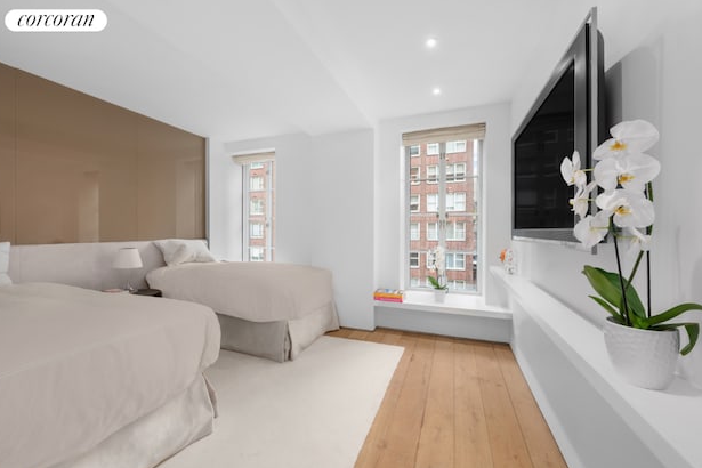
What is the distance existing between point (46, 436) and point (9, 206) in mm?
2506

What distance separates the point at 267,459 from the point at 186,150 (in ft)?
12.6

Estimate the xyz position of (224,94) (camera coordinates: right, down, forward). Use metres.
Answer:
(-1.31, -1.44, 2.94)

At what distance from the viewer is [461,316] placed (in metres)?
3.15

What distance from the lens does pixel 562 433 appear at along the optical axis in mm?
1541

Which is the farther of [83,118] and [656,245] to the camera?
[83,118]

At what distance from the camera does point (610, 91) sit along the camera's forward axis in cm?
113

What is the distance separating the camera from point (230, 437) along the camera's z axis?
5.24 ft

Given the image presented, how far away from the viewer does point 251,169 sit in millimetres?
4617

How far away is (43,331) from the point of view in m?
1.18

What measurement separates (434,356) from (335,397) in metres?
1.12

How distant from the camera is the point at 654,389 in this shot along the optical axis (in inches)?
27.1

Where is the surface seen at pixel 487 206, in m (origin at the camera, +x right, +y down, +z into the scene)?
(1.48, -0.30, 3.12)

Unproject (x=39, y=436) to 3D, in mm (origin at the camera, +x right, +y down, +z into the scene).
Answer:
(-1029, 668, 945)

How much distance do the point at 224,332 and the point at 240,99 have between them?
2416 mm

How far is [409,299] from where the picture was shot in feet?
10.7

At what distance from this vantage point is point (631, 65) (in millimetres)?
996

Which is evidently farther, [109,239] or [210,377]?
[109,239]

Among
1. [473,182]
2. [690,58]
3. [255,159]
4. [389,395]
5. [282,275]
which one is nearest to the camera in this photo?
[690,58]

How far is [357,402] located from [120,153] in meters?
3.52

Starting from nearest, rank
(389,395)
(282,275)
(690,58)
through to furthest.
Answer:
1. (690,58)
2. (389,395)
3. (282,275)

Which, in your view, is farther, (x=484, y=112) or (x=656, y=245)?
(x=484, y=112)

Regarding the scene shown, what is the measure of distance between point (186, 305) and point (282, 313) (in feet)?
2.99
